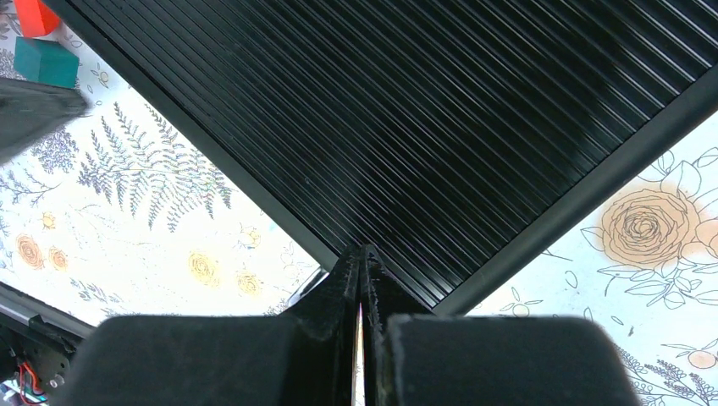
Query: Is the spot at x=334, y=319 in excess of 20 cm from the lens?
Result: no
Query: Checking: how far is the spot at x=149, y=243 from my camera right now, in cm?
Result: Its depth is about 30.0 cm.
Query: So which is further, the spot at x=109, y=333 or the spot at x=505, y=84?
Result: The spot at x=505, y=84 is more distant.
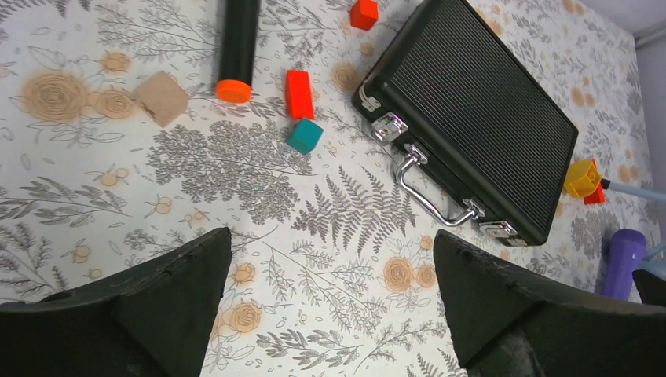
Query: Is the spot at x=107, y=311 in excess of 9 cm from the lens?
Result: no
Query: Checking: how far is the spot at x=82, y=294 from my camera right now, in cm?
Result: Its depth is about 7.6 cm.
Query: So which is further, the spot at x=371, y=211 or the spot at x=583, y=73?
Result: The spot at x=583, y=73 is more distant.
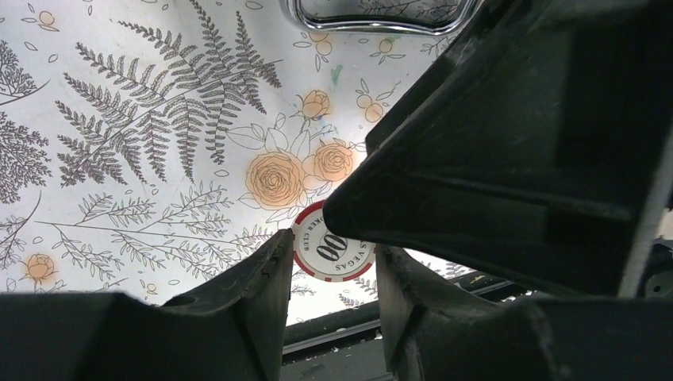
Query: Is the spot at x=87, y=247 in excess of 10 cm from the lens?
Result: yes
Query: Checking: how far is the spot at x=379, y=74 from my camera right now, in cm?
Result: Its depth is about 22.1 cm.
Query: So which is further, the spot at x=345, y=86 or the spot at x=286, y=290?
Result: The spot at x=345, y=86 is more distant.
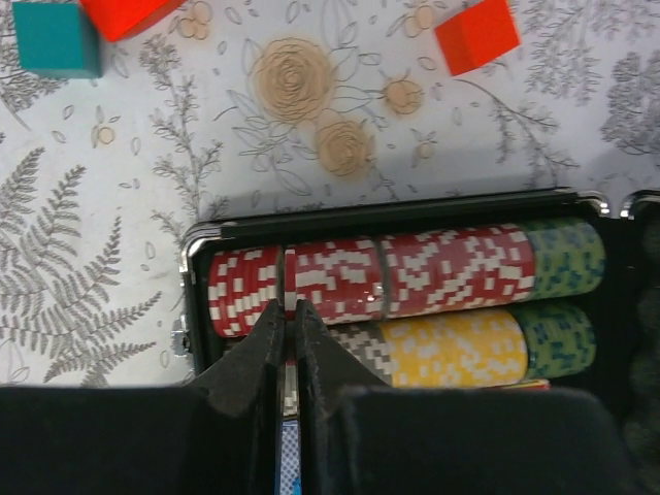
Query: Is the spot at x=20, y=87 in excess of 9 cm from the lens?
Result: yes
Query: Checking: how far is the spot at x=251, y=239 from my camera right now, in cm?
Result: Its depth is about 19.9 cm.
